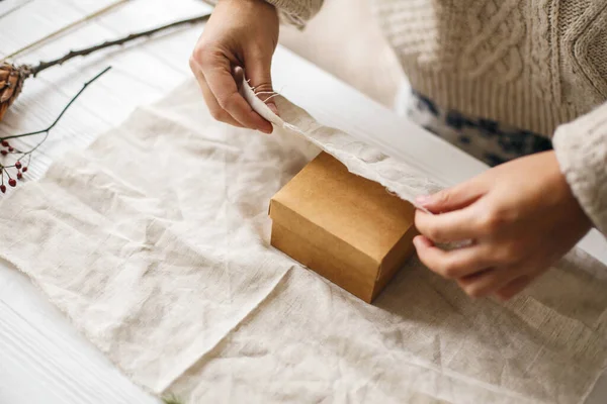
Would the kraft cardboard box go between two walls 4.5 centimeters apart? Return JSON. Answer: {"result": false}
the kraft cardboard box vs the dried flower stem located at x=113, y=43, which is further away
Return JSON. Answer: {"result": "dried flower stem"}
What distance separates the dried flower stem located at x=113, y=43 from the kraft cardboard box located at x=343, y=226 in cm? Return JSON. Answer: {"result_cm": 34.6}
